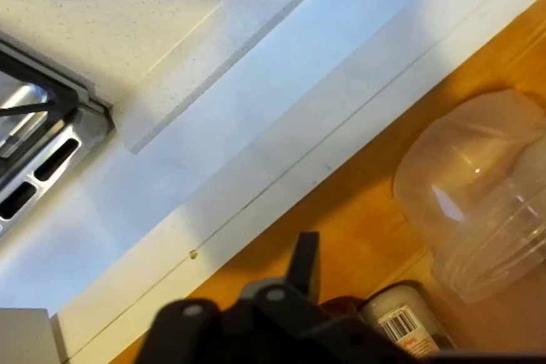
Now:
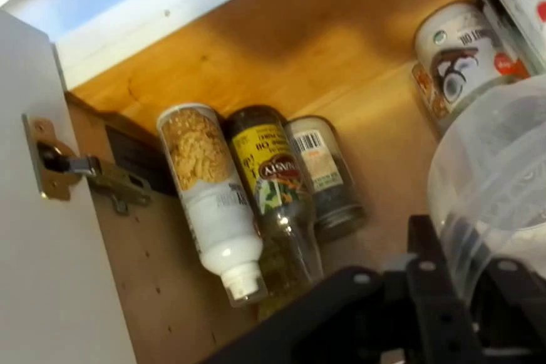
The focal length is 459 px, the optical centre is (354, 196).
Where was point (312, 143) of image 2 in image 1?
[404, 328]
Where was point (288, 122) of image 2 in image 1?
[366, 302]
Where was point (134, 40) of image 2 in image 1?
[156, 301]
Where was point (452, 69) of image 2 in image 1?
out of view
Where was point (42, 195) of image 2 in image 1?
out of view
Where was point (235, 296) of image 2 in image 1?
out of view
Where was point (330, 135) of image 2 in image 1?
[421, 303]
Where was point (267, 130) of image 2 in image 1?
hidden
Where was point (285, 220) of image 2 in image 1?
out of view
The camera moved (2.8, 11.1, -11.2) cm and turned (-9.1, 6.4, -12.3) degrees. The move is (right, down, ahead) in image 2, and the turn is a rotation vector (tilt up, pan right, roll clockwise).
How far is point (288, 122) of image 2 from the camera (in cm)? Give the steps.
In image 1: (366, 302)
Lens distortion: small
Corrected for the turn = (366, 302) rotated by (9.1, -6.4, 12.3) degrees = (300, 223)
Disparity in y = 223 - 122 = 101 px
Pixels from centre = 223 - 196 = 27 px
Depth = (focal length · move down - pixels from centre · move ahead) / disparity = (459 · 11.1 - 27 · (-11.2)) / 101 = (5094.9 - (-302.4)) / 101 = 5397.3 / 101 = 53.4 cm
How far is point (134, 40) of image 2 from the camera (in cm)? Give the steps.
In image 1: (156, 301)
Lens distortion: small
Corrected for the turn = (156, 301) rotated by (9.1, -6.4, 12.3) degrees = (85, 179)
Disparity in y = 179 - 40 = 139 px
Pixels from centre = 179 - 196 = -17 px
Depth = (focal length · move down - pixels from centre · move ahead) / disparity = (459 · 11.1 - (-17) · (-11.2)) / 139 = (5094.9 - 190.4) / 139 = 4904.5 / 139 = 35.3 cm
